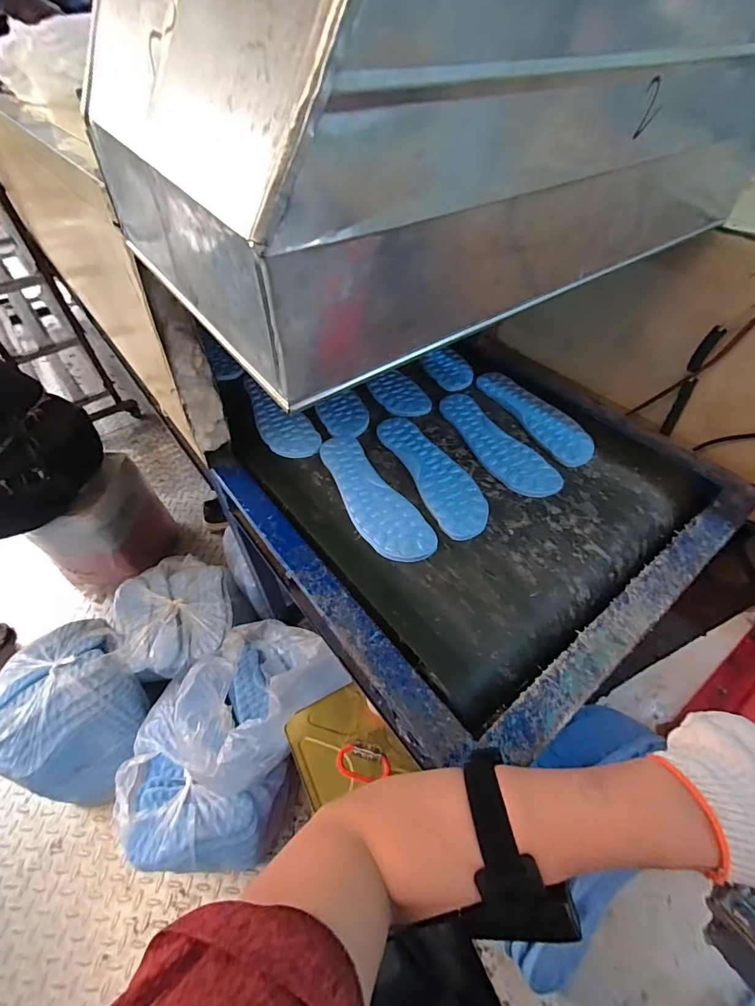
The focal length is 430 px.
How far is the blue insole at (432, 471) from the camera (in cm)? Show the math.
Edges: (394, 417), (477, 536)
Actual size ≈ 21.7 cm
Size in pixels = √((477 − 394)² + (536 − 417)²) = 145 px
Depth = focal length × actual size ÷ size in pixels = 430 × 21.7 ÷ 145 = 64.4 cm
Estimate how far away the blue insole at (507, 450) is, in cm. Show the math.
Edges: (441, 400), (552, 496)
Actual size ≈ 23.2 cm
Size in pixels = √((552 − 441)² + (496 − 400)²) = 147 px
Depth = focal length × actual size ÷ size in pixels = 430 × 23.2 ÷ 147 = 67.9 cm
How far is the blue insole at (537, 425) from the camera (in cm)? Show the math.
Edges: (490, 373), (588, 463)
Actual size ≈ 22.5 cm
Size in pixels = √((588 − 490)² + (463 − 373)²) = 133 px
Depth = focal length × actual size ÷ size in pixels = 430 × 22.5 ÷ 133 = 72.7 cm
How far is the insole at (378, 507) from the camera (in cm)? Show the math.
Edges: (324, 442), (425, 560)
Actual size ≈ 22.0 cm
Size in pixels = √((425 − 324)² + (560 − 442)²) = 155 px
Depth = focal length × actual size ÷ size in pixels = 430 × 22.0 ÷ 155 = 61.0 cm
